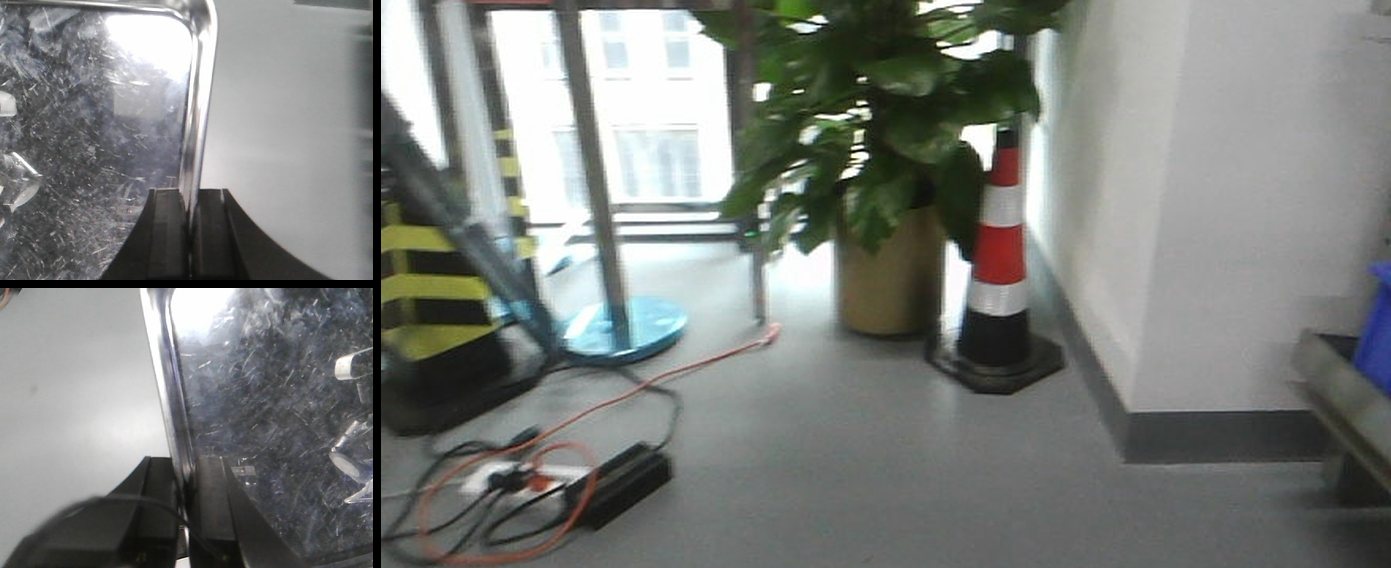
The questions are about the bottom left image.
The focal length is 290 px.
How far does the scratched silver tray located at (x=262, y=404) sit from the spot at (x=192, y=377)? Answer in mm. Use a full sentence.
The spot at (x=192, y=377) and the scratched silver tray located at (x=262, y=404) are 44 mm apart.
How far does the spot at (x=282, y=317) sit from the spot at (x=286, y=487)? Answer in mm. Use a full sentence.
The spot at (x=286, y=487) and the spot at (x=282, y=317) are 100 mm apart.
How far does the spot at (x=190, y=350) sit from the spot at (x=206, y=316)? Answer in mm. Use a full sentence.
The spot at (x=206, y=316) and the spot at (x=190, y=350) are 21 mm apart.
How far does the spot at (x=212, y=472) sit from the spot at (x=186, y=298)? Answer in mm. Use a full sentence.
The spot at (x=186, y=298) and the spot at (x=212, y=472) are 101 mm apart.
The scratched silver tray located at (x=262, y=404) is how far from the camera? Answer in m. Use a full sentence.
The estimated depth of the scratched silver tray located at (x=262, y=404) from the camera is 0.169 m.
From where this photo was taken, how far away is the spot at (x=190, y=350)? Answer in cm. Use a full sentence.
The spot at (x=190, y=350) lies at roughly 16.2 cm from the camera.
